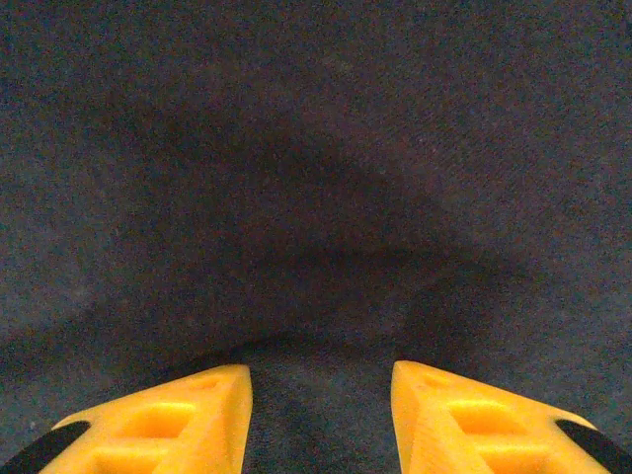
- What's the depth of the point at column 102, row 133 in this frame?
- Around 7.2 cm.
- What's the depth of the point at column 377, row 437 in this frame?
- Around 10.3 cm.
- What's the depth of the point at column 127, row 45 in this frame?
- Around 6.7 cm.
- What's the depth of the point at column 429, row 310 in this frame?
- Around 8.9 cm.
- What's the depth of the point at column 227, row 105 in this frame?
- Around 7.2 cm.
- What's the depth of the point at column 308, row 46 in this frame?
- Around 6.9 cm.
